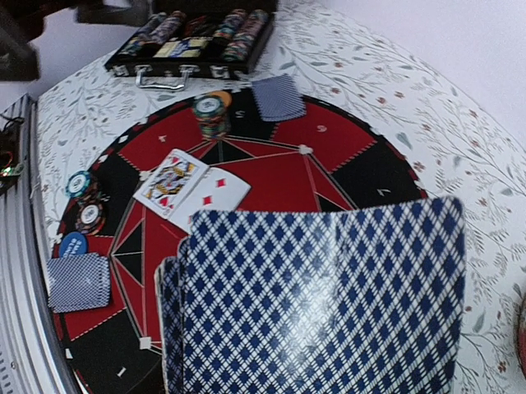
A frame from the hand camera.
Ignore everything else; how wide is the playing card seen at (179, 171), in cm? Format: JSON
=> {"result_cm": 8.5}
